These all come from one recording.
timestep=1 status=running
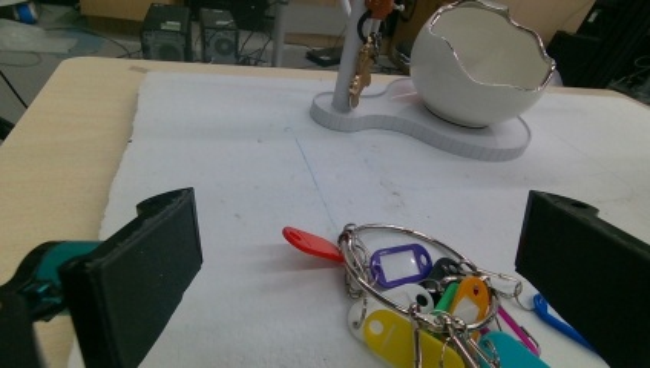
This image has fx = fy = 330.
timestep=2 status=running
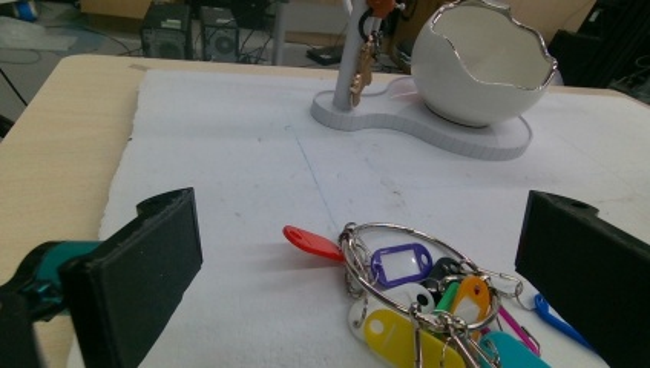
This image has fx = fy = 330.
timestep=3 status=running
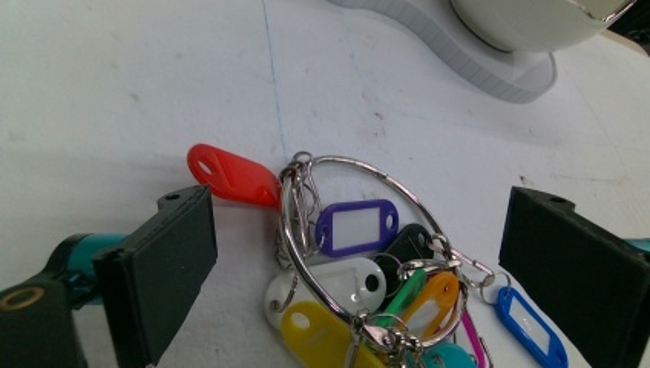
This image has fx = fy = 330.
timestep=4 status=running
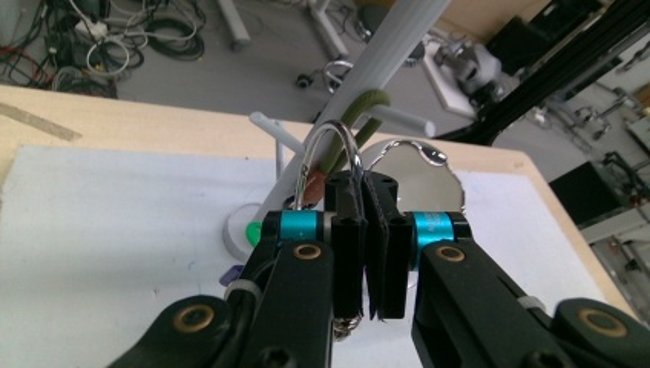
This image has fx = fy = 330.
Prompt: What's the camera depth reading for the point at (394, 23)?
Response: Around 15.6 cm.

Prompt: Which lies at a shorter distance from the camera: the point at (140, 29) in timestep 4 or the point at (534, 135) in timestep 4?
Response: The point at (140, 29) in timestep 4.

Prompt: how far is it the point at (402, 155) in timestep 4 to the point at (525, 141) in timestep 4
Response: Around 243.3 cm.

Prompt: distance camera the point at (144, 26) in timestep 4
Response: Around 129.9 cm.

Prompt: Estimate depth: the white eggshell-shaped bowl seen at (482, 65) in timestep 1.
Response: Around 38.4 cm.

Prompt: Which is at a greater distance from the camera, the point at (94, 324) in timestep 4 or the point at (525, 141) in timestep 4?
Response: The point at (525, 141) in timestep 4.

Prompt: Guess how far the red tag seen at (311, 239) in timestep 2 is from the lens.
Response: Around 18.4 cm.

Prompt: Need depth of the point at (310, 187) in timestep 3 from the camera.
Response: Around 13.7 cm.

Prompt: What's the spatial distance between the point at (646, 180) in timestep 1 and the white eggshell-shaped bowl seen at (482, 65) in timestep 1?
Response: Around 21.8 cm.

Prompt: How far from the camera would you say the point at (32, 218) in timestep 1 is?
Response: Around 21.0 cm.

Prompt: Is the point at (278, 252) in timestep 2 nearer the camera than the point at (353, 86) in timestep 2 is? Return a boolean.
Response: True

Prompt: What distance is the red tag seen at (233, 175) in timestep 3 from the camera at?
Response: Around 11.6 cm.

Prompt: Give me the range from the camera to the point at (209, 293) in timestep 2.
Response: Around 17.0 cm.

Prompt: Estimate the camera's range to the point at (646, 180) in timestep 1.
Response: Around 36.4 cm.

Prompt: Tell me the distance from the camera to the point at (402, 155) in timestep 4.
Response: Around 34.3 cm.

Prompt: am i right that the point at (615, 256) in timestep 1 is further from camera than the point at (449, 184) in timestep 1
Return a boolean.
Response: False

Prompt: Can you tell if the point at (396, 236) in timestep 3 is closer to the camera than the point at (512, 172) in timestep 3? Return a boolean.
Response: True

